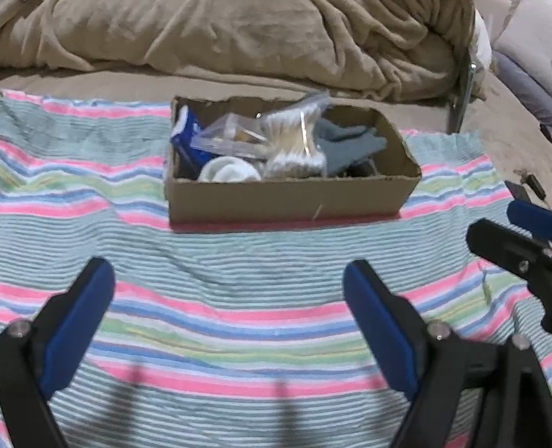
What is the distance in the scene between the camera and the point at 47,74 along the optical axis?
0.42 m

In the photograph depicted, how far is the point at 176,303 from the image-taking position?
0.810ft

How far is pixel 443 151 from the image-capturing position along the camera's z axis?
1.609 feet

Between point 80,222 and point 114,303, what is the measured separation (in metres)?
0.10

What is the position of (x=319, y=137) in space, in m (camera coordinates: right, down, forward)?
(0.046, -0.086, 0.319)

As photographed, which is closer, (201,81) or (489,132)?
(201,81)

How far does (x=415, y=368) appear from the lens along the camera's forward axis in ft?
0.24

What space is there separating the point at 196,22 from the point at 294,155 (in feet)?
1.07

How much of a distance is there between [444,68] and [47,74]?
824 mm

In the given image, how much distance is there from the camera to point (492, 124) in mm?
695

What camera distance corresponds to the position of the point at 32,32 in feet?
1.16

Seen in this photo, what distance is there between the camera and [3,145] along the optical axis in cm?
27.7

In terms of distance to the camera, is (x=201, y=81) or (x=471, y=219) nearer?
(x=471, y=219)

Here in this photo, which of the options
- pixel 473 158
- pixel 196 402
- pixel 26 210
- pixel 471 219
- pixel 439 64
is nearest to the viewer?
pixel 196 402

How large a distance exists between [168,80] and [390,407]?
1.780 ft

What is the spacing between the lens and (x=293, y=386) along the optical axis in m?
0.21

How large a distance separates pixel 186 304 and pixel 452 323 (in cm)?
25.3

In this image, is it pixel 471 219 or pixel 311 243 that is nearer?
pixel 311 243

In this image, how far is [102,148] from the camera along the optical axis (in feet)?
1.13

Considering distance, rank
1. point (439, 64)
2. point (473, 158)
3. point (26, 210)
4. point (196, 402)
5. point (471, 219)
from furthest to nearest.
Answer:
point (439, 64), point (473, 158), point (471, 219), point (26, 210), point (196, 402)

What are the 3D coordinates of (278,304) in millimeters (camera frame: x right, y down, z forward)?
(3, 71, 279)

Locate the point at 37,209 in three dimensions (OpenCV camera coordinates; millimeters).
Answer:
(-242, -7, 267)

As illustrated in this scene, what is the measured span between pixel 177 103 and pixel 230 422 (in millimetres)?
297
